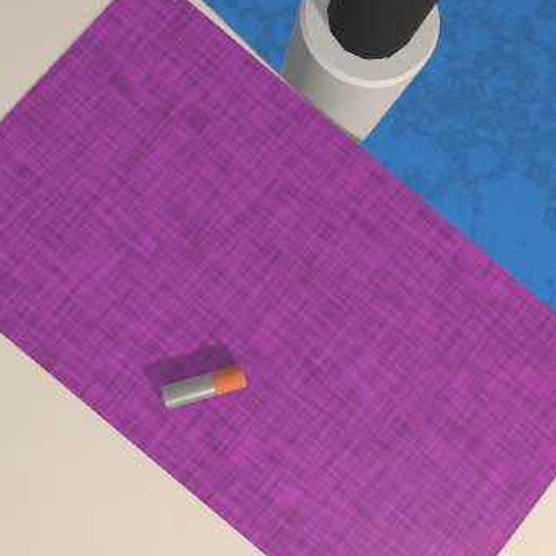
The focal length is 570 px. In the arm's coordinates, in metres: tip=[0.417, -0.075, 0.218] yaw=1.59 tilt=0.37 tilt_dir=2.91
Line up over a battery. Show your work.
Battery: pixel (203, 386)
Where the gripper would land: (212, 392)
Error right in the image ≈ -0.005 m
Error up in the image ≈ 0.003 m
Image right, in the arm's axes = (cos(yaw), sin(yaw)) = (cos(1.59), sin(1.59)) = (-0.019, 1.000)
Image up, in the arm's axes = (-sin(yaw), cos(yaw)) = (-1.000, -0.019)
Move = error right × image right + error up × image up = -0.005 × (-0.019, 1.000) + 0.003 × (-1.000, -0.019) = (-0.003, -0.005) m
Goal = tip + move = (0.417, -0.075) + (-0.003, -0.005) = (0.414, -0.080) m
Length of the move = √((-0.003)² + (-0.005)²) = 0.006 m
Lined up to begin with (within 0.02 m)? 0.006 < 0.02, so yes
